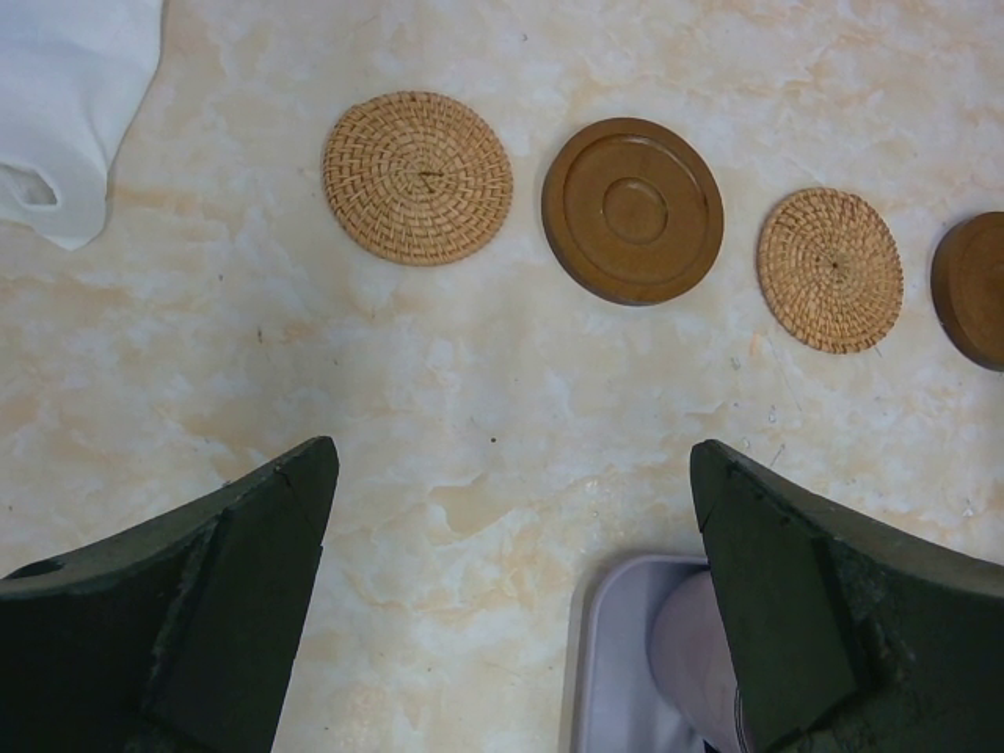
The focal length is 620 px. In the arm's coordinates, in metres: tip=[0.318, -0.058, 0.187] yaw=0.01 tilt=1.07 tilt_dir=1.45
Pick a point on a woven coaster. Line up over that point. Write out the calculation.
Woven coaster: at (418, 176)
Where the gripper would land: (441, 476)
Gap right in the image ~ -0.016 m
Gap up in the image ~ 0.156 m
Image right, in the arm's axes = (cos(yaw), sin(yaw)) = (cos(0.01), sin(0.01)) = (1.000, 0.010)
Image up, in the arm's axes = (-sin(yaw), cos(yaw)) = (-0.010, 1.000)
Move = gap right * image right + gap up * image up = -0.016 * (1.000, 0.010) + 0.156 * (-0.010, 1.000) = (-0.018, 0.156) m
Goal = tip + move = (0.318, -0.058) + (-0.018, 0.156) = (0.300, 0.098) m
Length of the move = sqrt((-0.018)**2 + 0.156**2) = 0.157 m
Already lined up (within 0.02 m)? 0.157 >= 0.02, so no
